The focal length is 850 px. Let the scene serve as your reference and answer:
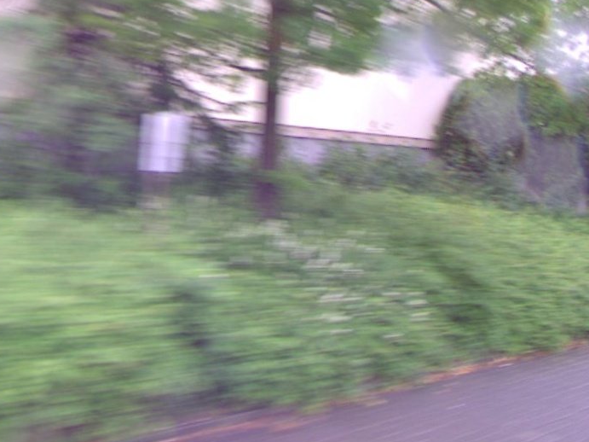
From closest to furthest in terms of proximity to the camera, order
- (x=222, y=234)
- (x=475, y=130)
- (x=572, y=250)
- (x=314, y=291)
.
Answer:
(x=314, y=291) → (x=222, y=234) → (x=572, y=250) → (x=475, y=130)

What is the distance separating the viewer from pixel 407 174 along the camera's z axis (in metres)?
13.8

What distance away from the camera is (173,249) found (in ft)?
17.9

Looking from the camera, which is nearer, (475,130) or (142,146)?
(142,146)

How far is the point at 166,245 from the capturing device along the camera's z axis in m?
5.51

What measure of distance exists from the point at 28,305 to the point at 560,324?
6.57m

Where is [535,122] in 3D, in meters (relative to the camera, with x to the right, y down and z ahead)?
(4.61, -1.89, 18.47)

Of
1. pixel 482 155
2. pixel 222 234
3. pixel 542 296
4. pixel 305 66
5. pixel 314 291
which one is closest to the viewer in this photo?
pixel 314 291

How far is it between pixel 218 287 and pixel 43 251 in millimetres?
1439

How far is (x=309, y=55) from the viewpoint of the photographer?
6818 mm

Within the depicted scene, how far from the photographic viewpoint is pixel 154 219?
6.67 m

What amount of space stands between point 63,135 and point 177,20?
193 cm

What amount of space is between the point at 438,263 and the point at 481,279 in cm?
47

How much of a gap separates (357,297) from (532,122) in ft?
31.8

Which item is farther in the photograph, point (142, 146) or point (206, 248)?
point (142, 146)

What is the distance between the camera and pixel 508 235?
10241mm

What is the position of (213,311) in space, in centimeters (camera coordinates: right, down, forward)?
(-53, 56, 553)

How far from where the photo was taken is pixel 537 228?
11702mm

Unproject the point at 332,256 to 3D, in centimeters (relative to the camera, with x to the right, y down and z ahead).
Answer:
(28, 27, 709)

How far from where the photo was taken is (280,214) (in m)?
8.64

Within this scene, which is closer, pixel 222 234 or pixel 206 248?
pixel 206 248

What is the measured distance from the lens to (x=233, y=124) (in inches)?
435

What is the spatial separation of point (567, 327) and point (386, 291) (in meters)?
3.12
